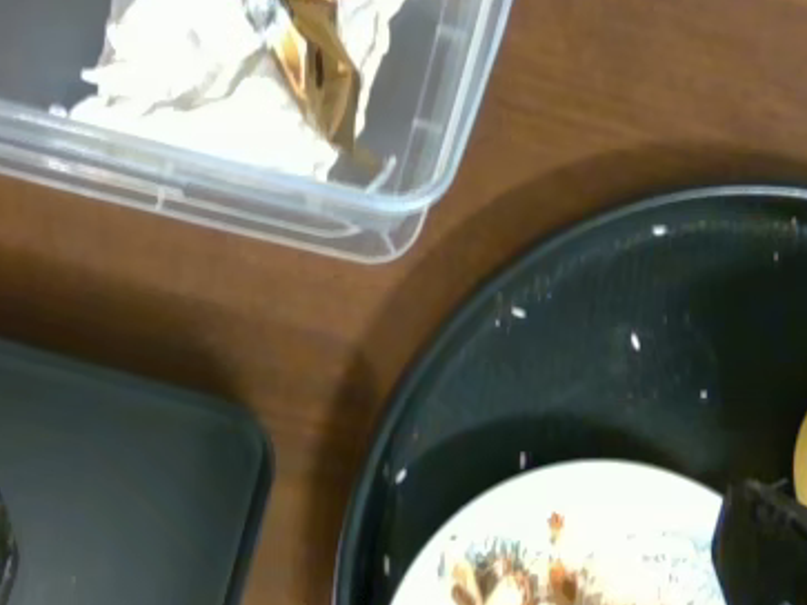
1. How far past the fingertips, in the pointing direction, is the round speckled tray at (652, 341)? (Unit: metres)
Around 0.203 m.
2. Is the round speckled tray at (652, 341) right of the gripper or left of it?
Right.
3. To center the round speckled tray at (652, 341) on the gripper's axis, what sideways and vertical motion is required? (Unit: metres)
0.125 m to the right, then 0.099 m down.
